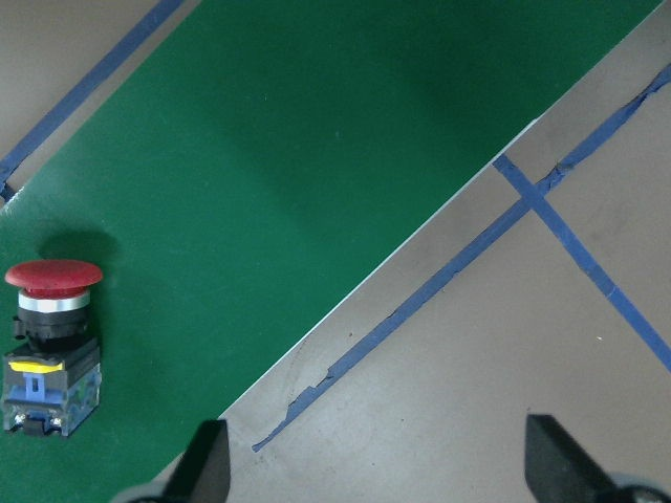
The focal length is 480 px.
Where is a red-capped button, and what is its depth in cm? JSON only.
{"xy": [45, 278], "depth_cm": 21.6}
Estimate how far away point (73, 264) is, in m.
0.231
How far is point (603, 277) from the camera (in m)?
0.317
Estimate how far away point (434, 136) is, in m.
0.231
